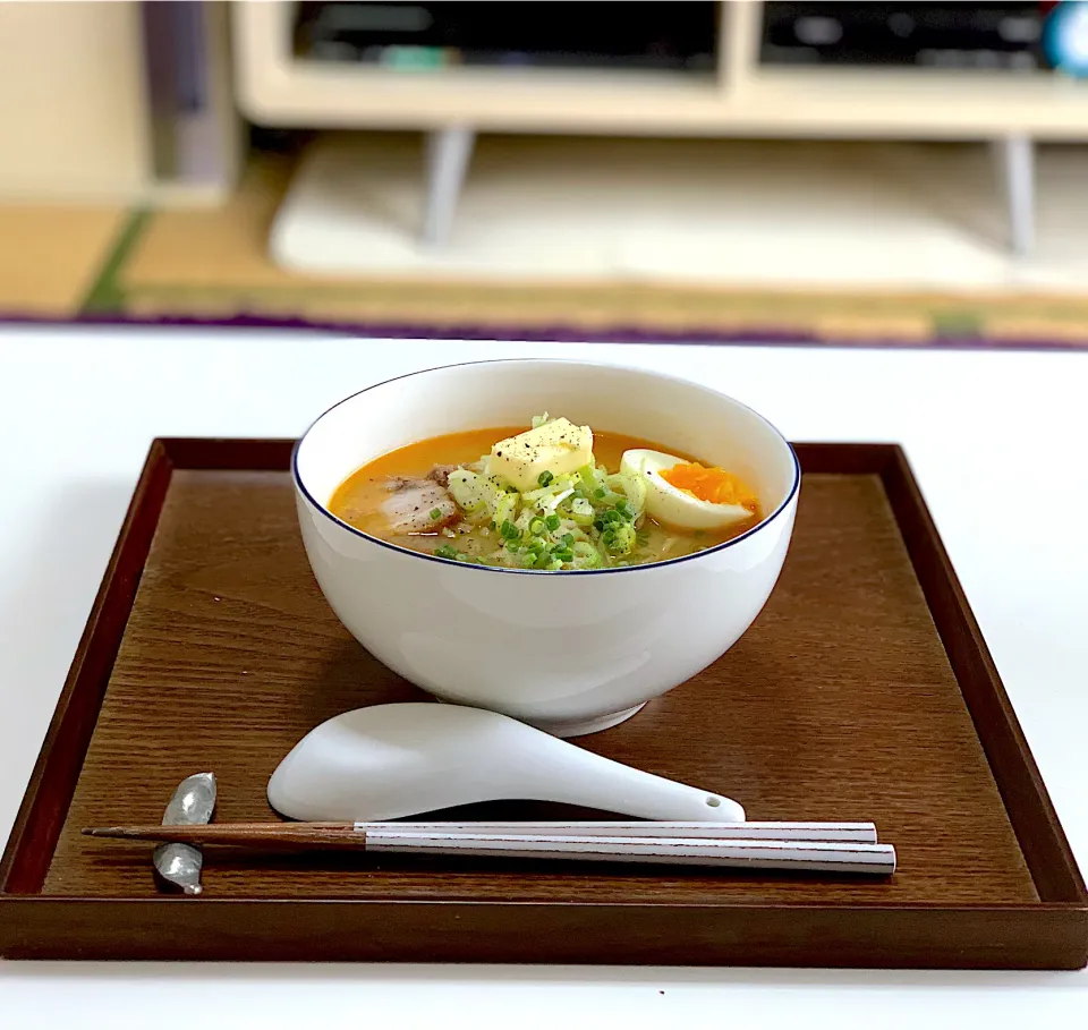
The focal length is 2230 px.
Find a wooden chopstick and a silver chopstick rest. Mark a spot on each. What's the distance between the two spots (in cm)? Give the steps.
Wooden chopstick: pixel (537, 845), depth ≈ 63.2 cm
Silver chopstick rest: pixel (187, 815), depth ≈ 65.1 cm
Gap in the image plane ≈ 10.3 cm
Depth gap = 65.1 - 63.2 = 1.9 cm
Straight-line distance = sqrt(gap in the image plane^2 + depth gap^2) = sqrt(10.3^2 + 1.9^2) = 10.5 cm
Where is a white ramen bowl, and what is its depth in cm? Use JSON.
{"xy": [536, 612], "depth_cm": 63.3}
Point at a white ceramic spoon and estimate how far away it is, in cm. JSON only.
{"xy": [462, 768], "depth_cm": 64.9}
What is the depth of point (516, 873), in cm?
63.3
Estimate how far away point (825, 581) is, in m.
0.792
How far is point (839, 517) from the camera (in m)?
0.839
